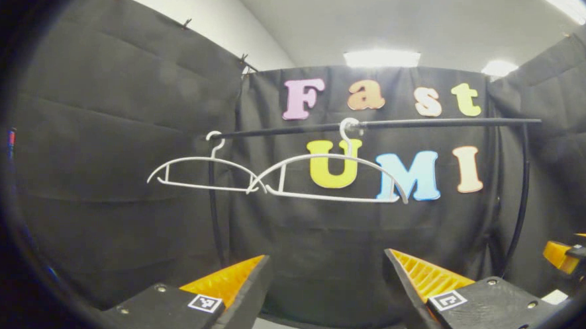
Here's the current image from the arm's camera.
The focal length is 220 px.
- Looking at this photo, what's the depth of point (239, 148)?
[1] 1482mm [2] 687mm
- [1] 1482mm
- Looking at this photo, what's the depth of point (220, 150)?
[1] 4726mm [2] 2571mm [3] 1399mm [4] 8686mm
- [3] 1399mm
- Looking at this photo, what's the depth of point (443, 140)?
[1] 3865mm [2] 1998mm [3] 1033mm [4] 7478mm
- [3] 1033mm
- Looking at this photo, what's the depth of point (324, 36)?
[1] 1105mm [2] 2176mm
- [2] 2176mm
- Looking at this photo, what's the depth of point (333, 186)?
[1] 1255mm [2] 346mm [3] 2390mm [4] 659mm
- [1] 1255mm
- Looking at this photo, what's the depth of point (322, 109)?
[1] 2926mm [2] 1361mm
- [2] 1361mm
